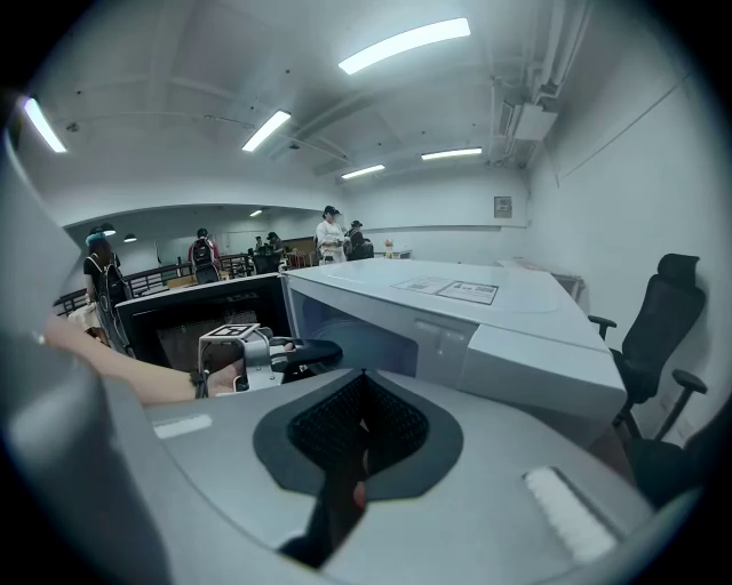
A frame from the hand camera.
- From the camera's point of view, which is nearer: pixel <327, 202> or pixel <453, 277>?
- Pixel <453, 277>
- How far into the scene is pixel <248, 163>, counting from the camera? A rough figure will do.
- 3.1 m
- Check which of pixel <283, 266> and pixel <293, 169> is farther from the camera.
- Pixel <293, 169>
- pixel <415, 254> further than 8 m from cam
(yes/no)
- No
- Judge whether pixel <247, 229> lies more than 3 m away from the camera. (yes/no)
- Yes
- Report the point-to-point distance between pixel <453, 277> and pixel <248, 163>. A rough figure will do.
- 5.0 m
